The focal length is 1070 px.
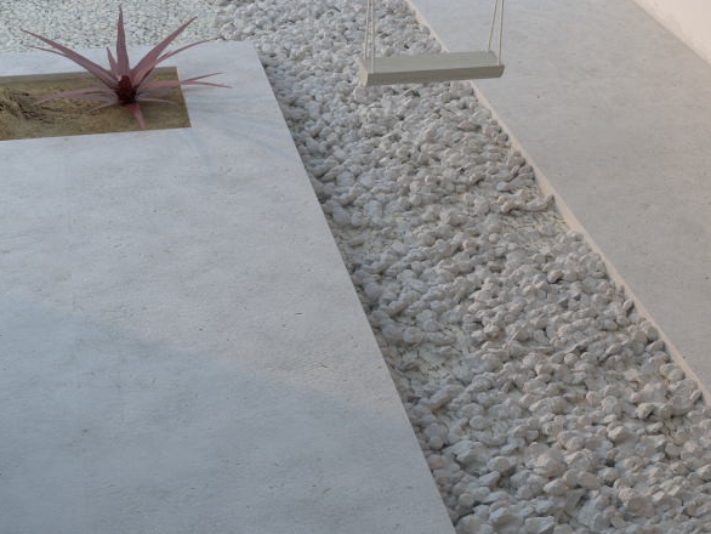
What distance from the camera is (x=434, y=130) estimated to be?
4.14 meters

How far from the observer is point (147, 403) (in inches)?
103

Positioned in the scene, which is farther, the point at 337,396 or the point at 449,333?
the point at 449,333

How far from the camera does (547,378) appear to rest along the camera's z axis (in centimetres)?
287

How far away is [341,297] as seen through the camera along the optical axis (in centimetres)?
302

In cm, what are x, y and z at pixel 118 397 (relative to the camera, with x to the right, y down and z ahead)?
(-58, 32, 263)

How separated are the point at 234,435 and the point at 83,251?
3.10 ft

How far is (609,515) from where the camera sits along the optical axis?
239 centimetres

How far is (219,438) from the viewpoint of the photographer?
2.51 m

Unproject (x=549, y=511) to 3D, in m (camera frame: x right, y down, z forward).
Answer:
(0.45, 0.57, 2.44)

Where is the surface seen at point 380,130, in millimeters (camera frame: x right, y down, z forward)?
(96, -508, 4136)

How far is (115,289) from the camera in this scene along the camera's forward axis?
9.93ft

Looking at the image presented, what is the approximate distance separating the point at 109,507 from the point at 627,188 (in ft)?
7.22

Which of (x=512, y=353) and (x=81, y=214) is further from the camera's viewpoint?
(x=81, y=214)

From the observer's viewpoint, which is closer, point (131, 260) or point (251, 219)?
point (131, 260)

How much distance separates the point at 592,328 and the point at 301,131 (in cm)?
150

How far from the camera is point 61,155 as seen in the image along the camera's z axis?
369 centimetres

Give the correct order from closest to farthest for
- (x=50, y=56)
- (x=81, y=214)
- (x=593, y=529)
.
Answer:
(x=593, y=529), (x=81, y=214), (x=50, y=56)

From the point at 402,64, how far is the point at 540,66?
124 centimetres

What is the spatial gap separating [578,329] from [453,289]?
40 cm

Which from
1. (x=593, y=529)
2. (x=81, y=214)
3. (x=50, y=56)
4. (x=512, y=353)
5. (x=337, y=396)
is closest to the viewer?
(x=593, y=529)

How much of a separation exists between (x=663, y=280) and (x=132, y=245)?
1.60 meters

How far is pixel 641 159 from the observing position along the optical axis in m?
3.93
